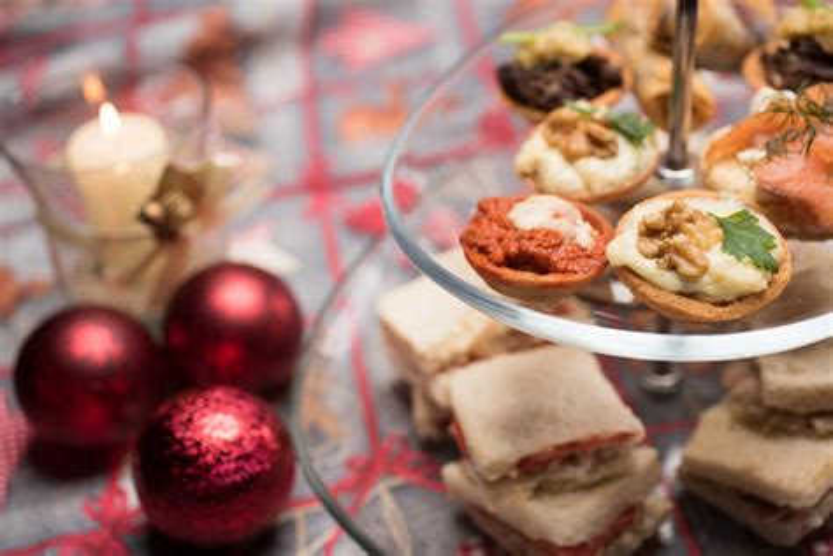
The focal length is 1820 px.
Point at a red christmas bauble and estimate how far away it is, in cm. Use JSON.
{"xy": [213, 467], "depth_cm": 69.0}
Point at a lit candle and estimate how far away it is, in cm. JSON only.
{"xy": [116, 164], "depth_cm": 78.5}
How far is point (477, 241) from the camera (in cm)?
63.2
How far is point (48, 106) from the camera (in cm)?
87.4
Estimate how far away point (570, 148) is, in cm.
65.9
